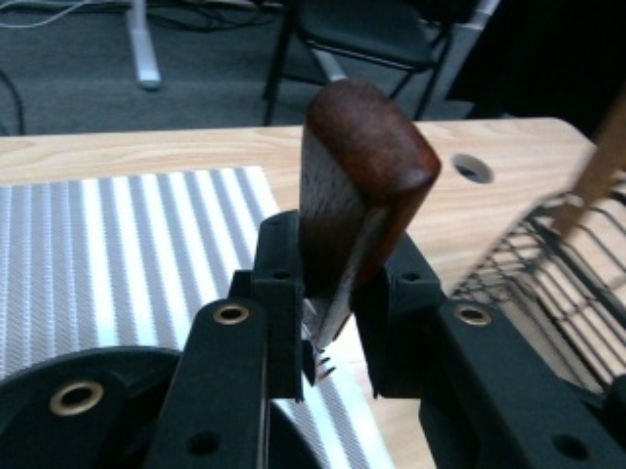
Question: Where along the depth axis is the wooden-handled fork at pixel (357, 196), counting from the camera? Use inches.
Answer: 2.3 in

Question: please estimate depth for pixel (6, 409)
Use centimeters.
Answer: 19.7 cm

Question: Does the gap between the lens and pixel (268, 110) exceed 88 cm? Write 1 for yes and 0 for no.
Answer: 1

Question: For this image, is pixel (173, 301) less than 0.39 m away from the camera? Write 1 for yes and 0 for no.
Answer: 1

